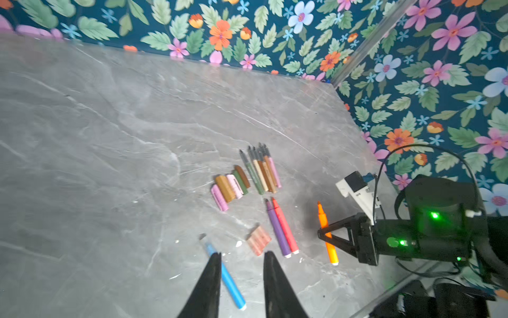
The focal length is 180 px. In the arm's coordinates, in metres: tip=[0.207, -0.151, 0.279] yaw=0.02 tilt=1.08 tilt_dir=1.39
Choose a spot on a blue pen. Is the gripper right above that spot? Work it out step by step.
Blue pen: pixel (228, 281)
Spot straight below the gripper: (187, 279)
Error right in the image ≈ 0.070 m
Error up in the image ≈ -0.003 m
Image right, in the arm's axes = (cos(yaw), sin(yaw)) = (cos(0.02), sin(0.02)) = (1.000, 0.020)
Image up, in the arm's axes = (-sin(yaw), cos(yaw)) = (-0.020, 1.000)
Move = error right × image right + error up × image up = 0.070 × (1.000, 0.020) + (-0.003) × (-0.020, 1.000) = (0.070, -0.002) m
Goal = tip + move = (0.207, -0.151) + (0.070, -0.002) = (0.277, -0.153) m
Distance to move = √(0.070² + (-0.002)²) = 0.070 m
Lined up (within 0.02 m)? 0.070 ≥ 0.02, so no
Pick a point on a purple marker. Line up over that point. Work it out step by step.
Purple marker: pixel (281, 237)
Spot straight below the gripper: (187, 279)
Error right in the image ≈ 0.186 m
Error up in the image ≈ 0.071 m
Image right, in the arm's axes = (cos(yaw), sin(yaw)) = (cos(0.02), sin(0.02)) = (1.000, 0.020)
Image up, in the arm's axes = (-sin(yaw), cos(yaw)) = (-0.020, 1.000)
Move = error right × image right + error up × image up = 0.186 × (1.000, 0.020) + 0.071 × (-0.020, 1.000) = (0.185, 0.075) m
Goal = tip + move = (0.207, -0.151) + (0.185, 0.075) = (0.392, -0.076) m
Distance to move = √(0.185² + 0.075²) = 0.200 m
Lined up before the move (within 0.02 m)? 0.200 ≥ 0.02, so no
